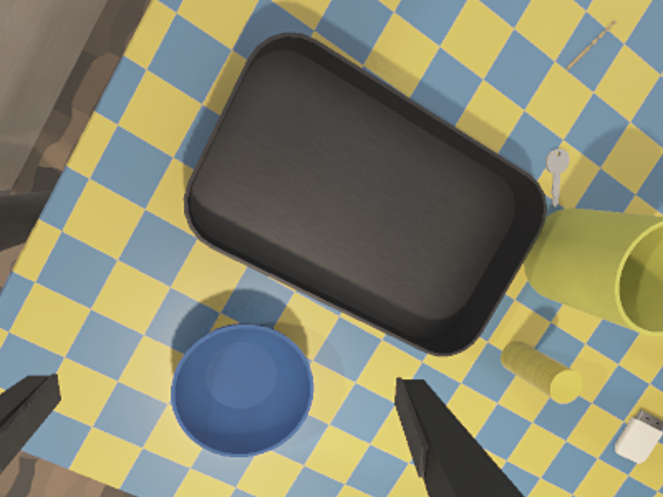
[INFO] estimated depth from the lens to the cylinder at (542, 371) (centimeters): 41
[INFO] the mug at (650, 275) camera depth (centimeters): 42
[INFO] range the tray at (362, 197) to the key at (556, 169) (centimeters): 17
